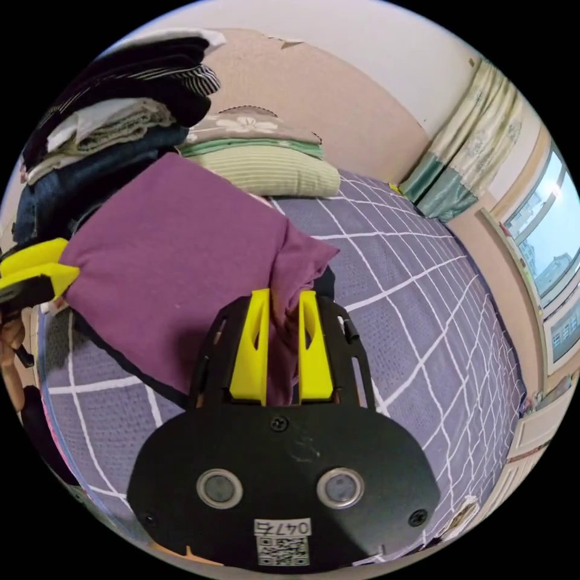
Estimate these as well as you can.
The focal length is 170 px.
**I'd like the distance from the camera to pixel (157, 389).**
The camera is 0.102 metres from pixel (157, 389).

